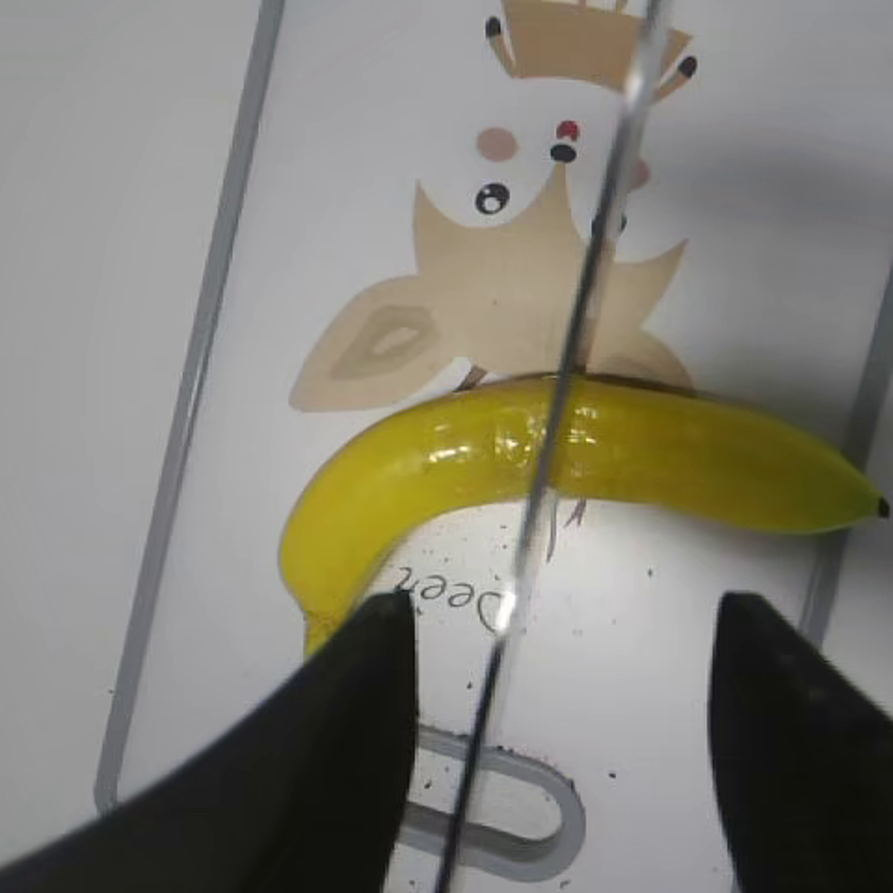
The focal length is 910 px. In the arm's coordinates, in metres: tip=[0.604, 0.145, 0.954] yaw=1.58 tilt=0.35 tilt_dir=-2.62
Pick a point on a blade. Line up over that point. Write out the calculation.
Blade: at (650, 41)
Spot straight below the gripper: (639, 498)
Error right in the image ≈ -0.002 m
Error up in the image ≈ 0.134 m
Image right, in the arm's axes = (cos(yaw), sin(yaw)) = (cos(1.58), sin(1.58)) = (-0.009, 1.000)
Image up, in the arm's axes = (-sin(yaw), cos(yaw)) = (-1.000, -0.009)
Move = error right × image right + error up × image up = -0.002 × (-0.009, 1.000) + 0.134 × (-1.000, -0.009) = (-0.134, -0.003) m
Goal = tip + move = (0.604, 0.145) + (-0.134, -0.003) = (0.470, 0.142) m
Distance to move = √((-0.134)² + (-0.003)²) = 0.134 m
Lined up before moving (within 0.02 m)? 0.134 ≥ 0.02, so no
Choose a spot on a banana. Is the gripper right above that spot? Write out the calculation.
Banana: at (724, 464)
Spot straight below the gripper: (639, 498)
Error right in the image ≈ 0.023 m
Error up in the image ≈ 0.010 m
Image right, in the arm's axes = (cos(yaw), sin(yaw)) = (cos(1.58), sin(1.58)) = (-0.009, 1.000)
Image up, in the arm's axes = (-sin(yaw), cos(yaw)) = (-1.000, -0.009)
Move = error right × image right + error up × image up = 0.023 × (-0.009, 1.000) + 0.010 × (-1.000, -0.009) = (-0.010, 0.023) m
Goal = tip + move = (0.604, 0.145) + (-0.010, 0.023) = (0.594, 0.168) m
Distance to move = √((-0.010)² + 0.023²) = 0.025 m
Lined up (within 0.02 m)? 0.025 ≥ 0.02, so no
